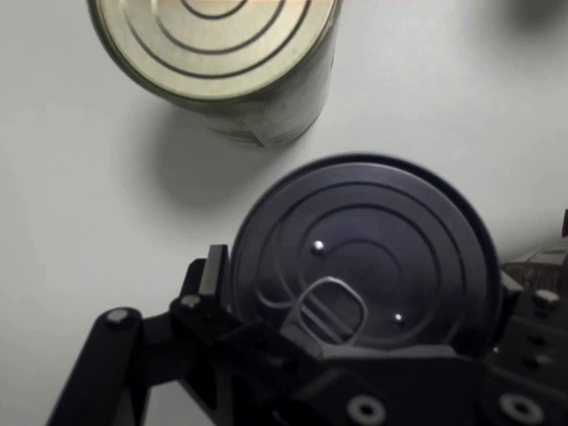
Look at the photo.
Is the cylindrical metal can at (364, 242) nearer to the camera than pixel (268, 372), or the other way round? pixel (268, 372)
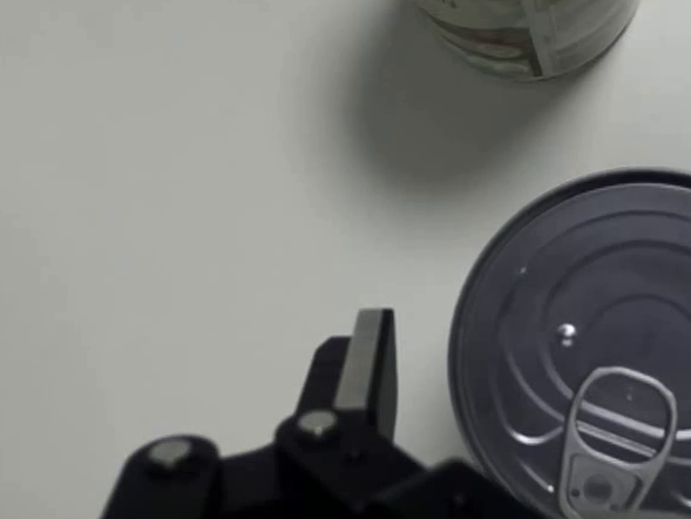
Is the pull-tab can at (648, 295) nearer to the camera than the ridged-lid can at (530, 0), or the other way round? pull-tab can
